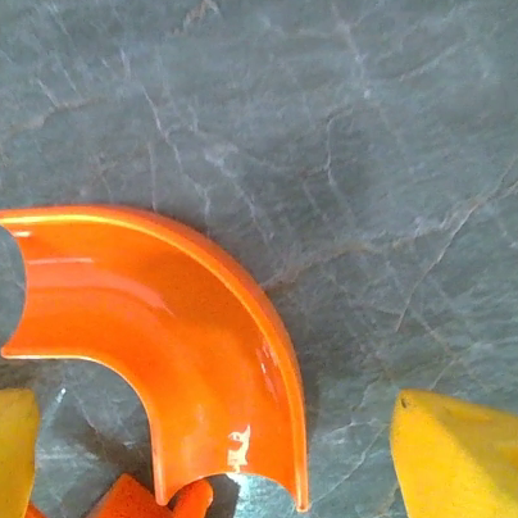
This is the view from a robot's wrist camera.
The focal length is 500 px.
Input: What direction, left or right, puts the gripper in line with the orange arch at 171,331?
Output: left
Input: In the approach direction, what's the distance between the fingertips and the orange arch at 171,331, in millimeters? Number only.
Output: 23
